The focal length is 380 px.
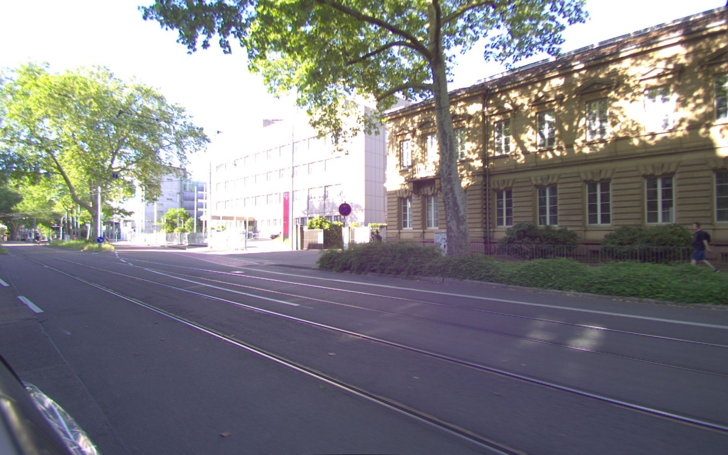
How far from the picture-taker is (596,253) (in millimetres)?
19289

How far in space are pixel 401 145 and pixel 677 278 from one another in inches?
834

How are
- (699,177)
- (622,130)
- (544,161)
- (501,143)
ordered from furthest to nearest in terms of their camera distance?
(501,143), (544,161), (622,130), (699,177)

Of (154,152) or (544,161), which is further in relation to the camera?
(154,152)

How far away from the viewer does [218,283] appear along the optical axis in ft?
34.0

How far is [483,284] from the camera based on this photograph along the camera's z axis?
10.4 m

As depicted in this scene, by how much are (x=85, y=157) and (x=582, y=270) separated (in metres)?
45.8

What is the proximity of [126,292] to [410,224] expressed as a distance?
20912mm

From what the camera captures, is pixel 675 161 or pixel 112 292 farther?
pixel 675 161

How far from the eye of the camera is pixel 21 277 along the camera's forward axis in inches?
485

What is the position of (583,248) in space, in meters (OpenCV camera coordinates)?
(11.75, 1.10, 19.72)

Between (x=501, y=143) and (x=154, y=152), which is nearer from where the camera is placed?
(x=501, y=143)

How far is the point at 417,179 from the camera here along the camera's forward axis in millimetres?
26519

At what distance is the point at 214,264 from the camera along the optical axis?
17722mm

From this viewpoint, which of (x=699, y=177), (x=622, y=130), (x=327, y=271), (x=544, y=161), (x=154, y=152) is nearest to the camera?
(x=327, y=271)

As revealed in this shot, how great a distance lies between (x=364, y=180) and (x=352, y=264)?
46.1 m

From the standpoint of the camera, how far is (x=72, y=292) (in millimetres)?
9039

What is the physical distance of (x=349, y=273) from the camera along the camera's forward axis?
42.9ft

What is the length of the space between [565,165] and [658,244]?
6.62m

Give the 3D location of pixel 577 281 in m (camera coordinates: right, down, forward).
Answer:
(5.67, 1.40, 9.78)

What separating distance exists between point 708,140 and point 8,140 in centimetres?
5506

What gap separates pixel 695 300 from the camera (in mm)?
7964

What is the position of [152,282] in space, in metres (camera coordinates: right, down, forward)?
(-5.77, 1.53, 10.63)
